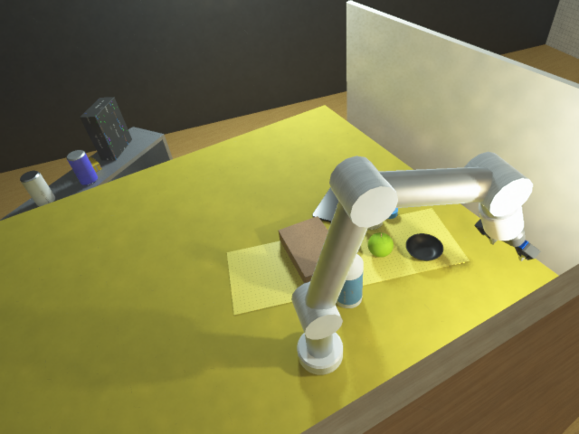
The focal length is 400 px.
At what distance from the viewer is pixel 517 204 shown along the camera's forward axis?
26.72 inches

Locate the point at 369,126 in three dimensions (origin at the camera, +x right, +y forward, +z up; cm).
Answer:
(34.2, 172.7, 38.8)

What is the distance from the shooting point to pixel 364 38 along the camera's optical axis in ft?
5.008

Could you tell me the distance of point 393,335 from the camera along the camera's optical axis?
0.929 m

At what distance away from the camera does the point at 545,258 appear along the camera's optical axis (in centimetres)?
117.1

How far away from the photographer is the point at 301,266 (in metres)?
1.049

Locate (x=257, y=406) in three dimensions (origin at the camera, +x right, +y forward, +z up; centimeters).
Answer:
(-6.7, 84.3, -39.5)

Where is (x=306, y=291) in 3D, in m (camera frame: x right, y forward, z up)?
(0.032, 0.785, -0.145)

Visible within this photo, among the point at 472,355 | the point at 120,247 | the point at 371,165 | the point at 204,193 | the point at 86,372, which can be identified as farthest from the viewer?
the point at 204,193

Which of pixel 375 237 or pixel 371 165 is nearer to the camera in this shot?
pixel 371 165

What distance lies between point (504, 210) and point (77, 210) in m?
1.299

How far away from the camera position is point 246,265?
112.7 centimetres

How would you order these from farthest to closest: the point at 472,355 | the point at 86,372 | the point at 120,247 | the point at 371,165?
1. the point at 120,247
2. the point at 86,372
3. the point at 371,165
4. the point at 472,355

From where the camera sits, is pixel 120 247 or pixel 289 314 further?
pixel 120 247

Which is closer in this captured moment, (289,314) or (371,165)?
(371,165)

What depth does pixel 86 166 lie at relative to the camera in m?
1.507

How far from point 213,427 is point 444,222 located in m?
0.810

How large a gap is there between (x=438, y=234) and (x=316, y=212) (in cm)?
35.8

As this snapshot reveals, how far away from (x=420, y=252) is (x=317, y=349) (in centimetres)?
42.5

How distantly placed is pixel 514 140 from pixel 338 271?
29.19 inches

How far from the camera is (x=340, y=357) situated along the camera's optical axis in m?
0.873

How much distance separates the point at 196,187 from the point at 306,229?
1.568 feet

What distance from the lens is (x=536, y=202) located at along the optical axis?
1.125m
